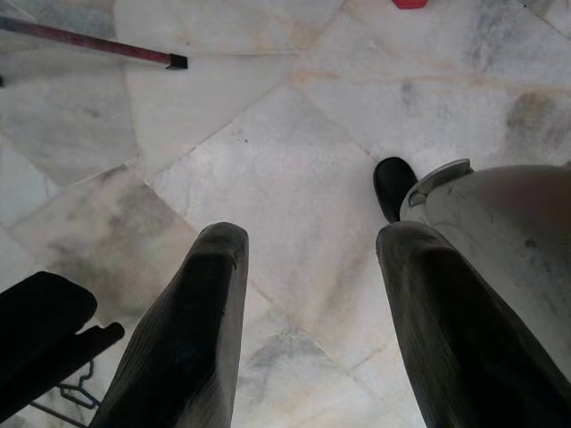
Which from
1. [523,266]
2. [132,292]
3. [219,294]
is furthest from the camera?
[132,292]

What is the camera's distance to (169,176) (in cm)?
66.5

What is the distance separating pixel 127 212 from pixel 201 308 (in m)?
0.700

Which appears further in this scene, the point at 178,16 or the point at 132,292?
the point at 132,292

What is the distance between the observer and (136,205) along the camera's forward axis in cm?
68.6

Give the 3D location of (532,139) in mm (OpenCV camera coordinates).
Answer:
(383, -129, 573)

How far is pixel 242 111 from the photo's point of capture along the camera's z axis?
0.627 metres

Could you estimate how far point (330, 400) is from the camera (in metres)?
0.679

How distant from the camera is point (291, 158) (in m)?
0.627

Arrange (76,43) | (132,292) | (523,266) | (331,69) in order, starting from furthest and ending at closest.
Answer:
1. (132,292)
2. (331,69)
3. (76,43)
4. (523,266)

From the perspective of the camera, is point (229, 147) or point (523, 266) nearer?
point (523, 266)

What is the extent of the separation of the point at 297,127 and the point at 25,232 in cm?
61.1

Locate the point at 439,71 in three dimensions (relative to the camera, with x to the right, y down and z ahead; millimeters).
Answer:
(237, -238, 576)

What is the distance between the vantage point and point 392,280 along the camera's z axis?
0.288 feet

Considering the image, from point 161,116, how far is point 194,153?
9.2 cm

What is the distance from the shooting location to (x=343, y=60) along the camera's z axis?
0.592 meters

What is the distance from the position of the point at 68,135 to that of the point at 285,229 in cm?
46.2

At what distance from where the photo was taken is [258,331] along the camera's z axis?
684mm

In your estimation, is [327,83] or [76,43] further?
[327,83]

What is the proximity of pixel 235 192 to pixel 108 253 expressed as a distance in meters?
0.294

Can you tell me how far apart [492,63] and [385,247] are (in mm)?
611

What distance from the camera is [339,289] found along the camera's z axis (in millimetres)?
645

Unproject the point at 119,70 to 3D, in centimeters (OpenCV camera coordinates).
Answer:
(-31.4, -27.3, 65.2)
